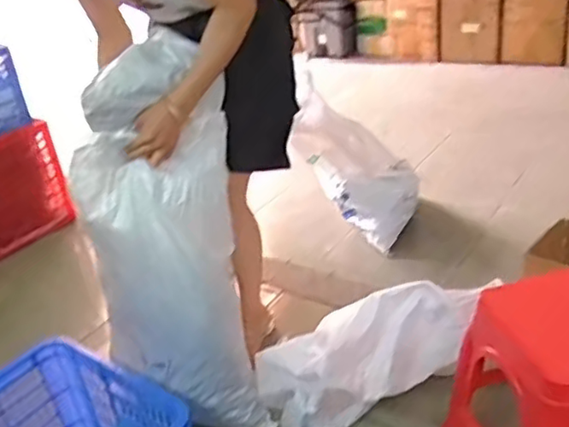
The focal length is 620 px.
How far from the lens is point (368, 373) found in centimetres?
129.0

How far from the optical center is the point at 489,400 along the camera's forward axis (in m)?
1.47

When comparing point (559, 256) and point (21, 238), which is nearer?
point (559, 256)

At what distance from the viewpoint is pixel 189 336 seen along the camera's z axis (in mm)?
1232

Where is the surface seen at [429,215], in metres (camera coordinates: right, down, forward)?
(0.478, 0.007, 2.036)

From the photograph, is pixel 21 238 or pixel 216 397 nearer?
pixel 216 397

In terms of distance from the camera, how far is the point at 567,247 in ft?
5.29

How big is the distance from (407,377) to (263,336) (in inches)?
16.86

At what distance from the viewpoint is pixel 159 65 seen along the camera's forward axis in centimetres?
108.0

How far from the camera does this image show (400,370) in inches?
51.09

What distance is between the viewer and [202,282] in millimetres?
1190

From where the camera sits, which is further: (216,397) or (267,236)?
(267,236)

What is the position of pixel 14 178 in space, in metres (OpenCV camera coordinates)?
(-0.939, -0.120, 2.152)

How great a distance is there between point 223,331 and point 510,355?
0.55 meters

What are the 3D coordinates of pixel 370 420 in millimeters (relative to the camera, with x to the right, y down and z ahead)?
(186, 448, 1331)

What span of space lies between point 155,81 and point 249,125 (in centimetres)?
40.9

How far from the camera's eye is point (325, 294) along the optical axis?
1.89m

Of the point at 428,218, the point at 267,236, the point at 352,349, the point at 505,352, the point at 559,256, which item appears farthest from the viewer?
the point at 267,236

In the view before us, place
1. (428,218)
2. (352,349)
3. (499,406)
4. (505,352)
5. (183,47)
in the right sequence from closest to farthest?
(505,352), (183,47), (352,349), (499,406), (428,218)

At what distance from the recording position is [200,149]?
1166 mm

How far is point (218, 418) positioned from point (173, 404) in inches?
10.72

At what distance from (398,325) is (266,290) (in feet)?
2.01

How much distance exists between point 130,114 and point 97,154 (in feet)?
0.32
